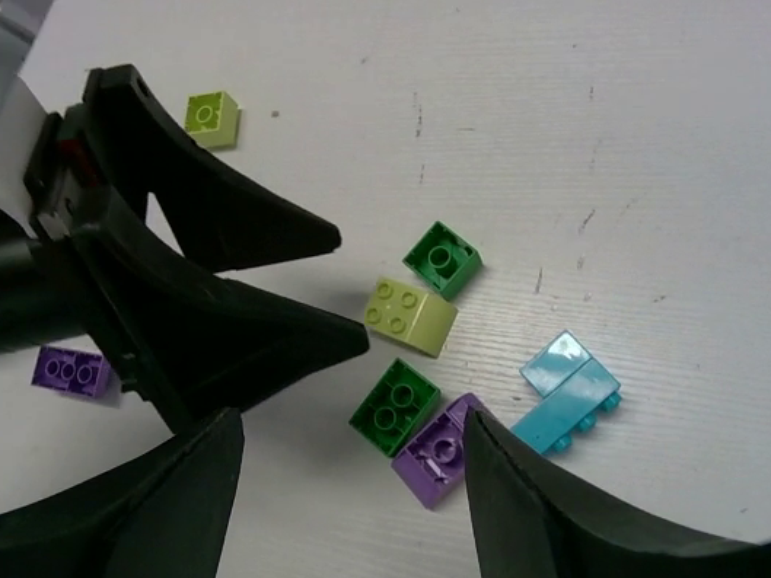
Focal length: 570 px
1. Suppose I rotate this shot 90° counterclockwise to make it portrait. Will the small purple brick at [63, 370] sit lower or higher in the frame than the lime green brick at [413, 316]?
1: lower
2: higher
1
2. If the small purple brick at [63, 370] were removed, would the number of items to the right of the gripper, from the camera's view, go down?
1: no
2: yes
1
